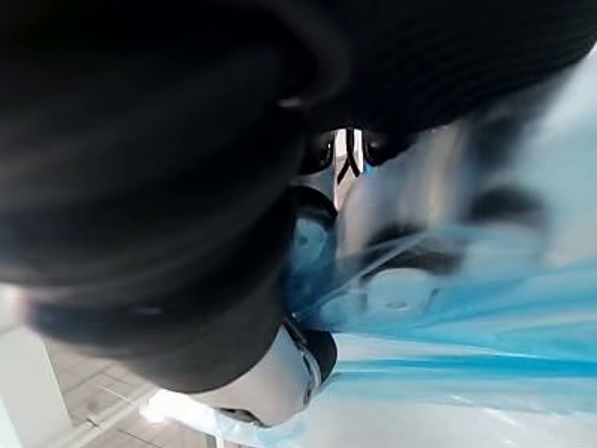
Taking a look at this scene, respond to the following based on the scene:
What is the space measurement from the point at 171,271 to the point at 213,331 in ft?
0.047

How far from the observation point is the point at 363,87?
6.7 centimetres

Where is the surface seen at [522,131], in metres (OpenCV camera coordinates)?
(0.047, -0.020, 0.094)

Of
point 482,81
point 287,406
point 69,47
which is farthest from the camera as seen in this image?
point 287,406

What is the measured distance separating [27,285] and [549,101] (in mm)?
80

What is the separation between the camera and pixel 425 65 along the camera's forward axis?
0.211 ft

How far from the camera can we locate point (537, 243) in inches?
4.50

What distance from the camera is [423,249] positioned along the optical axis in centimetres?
11.0

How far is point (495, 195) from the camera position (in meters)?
0.107

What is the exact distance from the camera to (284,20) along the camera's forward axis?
0.053 meters

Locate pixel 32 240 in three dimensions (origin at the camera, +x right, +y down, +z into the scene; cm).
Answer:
(-2.8, 0.2, 5.2)

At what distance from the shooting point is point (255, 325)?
74 mm

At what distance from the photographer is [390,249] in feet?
0.360

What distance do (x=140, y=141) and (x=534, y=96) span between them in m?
0.060

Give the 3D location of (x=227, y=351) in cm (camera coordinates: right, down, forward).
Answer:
(-1.2, 2.1, 7.5)

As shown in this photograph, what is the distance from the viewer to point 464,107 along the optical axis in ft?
0.240

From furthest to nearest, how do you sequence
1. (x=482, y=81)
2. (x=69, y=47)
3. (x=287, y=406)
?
(x=287, y=406) > (x=482, y=81) > (x=69, y=47)

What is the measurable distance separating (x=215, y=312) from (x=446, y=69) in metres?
0.047

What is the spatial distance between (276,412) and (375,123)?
69 millimetres

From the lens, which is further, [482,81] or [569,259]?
[569,259]

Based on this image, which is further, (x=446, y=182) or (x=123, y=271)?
(x=446, y=182)

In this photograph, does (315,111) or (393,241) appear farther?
(393,241)
